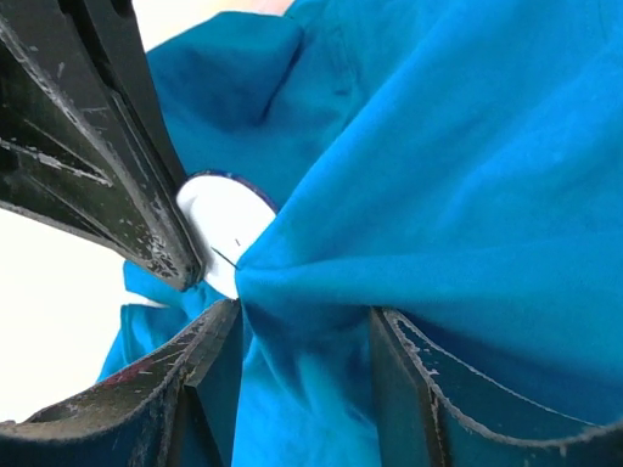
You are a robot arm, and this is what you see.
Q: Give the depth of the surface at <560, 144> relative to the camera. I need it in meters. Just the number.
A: 0.140
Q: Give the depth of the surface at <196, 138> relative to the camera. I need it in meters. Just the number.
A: 0.194
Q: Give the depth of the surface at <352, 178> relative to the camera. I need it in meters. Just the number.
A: 0.143
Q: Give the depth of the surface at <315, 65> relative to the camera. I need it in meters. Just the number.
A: 0.221
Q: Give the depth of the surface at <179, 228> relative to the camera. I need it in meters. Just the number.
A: 0.152
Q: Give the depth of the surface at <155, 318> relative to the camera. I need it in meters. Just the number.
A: 0.203
